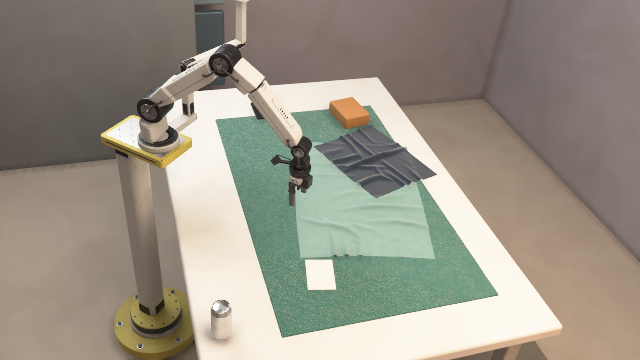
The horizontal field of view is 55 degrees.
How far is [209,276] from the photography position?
1.929 metres

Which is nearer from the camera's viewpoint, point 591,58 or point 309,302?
point 309,302

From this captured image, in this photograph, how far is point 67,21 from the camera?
118.85 inches

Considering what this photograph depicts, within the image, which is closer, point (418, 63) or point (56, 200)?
point (56, 200)

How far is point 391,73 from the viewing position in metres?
4.130

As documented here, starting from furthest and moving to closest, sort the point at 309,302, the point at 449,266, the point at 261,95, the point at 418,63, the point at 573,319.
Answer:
the point at 418,63 > the point at 573,319 > the point at 449,266 > the point at 309,302 > the point at 261,95

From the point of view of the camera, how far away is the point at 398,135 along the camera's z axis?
2656mm

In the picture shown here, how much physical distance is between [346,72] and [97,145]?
162.1cm

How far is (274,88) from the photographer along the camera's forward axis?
288.8cm

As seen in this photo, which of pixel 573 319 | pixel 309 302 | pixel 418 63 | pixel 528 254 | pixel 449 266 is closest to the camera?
pixel 309 302

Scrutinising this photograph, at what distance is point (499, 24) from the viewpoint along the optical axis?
4.143 m

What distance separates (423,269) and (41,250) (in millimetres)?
1941

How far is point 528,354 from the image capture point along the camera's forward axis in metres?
2.705

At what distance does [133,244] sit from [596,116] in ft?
8.474

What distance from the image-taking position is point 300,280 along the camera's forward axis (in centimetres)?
194.2

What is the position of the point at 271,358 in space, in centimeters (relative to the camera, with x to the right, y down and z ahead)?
(-13.6, 49.9, 170.8)

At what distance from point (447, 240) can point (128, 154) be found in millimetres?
1124

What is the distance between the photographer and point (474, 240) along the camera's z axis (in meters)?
2.162

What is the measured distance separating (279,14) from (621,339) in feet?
8.218

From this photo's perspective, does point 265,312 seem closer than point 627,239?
Yes

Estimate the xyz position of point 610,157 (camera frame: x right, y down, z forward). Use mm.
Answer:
(1598, -124, 3362)

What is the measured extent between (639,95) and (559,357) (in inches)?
55.27

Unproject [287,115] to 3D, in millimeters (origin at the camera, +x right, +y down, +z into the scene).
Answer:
(-97, -192, 1823)
